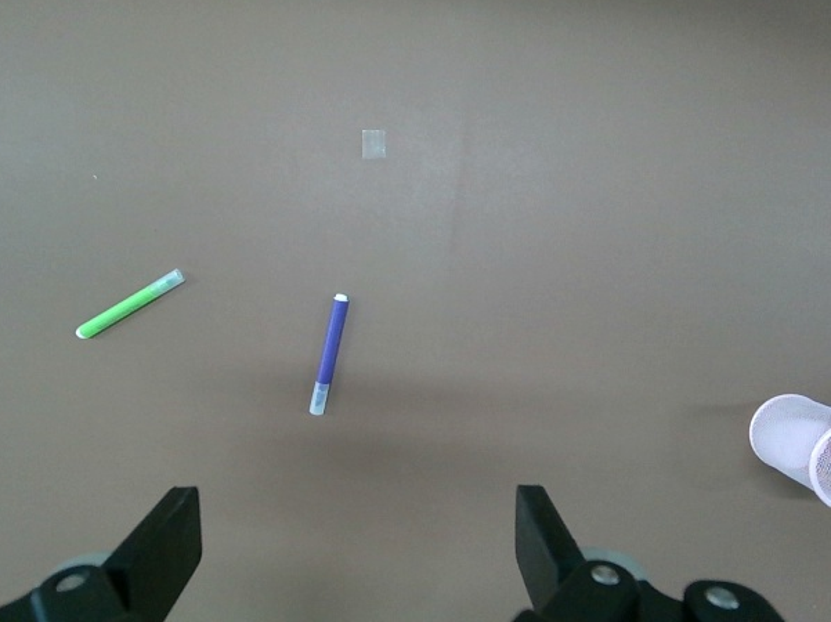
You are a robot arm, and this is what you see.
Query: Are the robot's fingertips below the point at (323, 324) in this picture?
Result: Yep.
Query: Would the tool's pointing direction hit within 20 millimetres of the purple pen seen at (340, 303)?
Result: Nope.
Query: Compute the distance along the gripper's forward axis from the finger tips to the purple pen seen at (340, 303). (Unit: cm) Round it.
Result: 41 centimetres.
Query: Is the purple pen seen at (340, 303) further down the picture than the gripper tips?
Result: Nope.
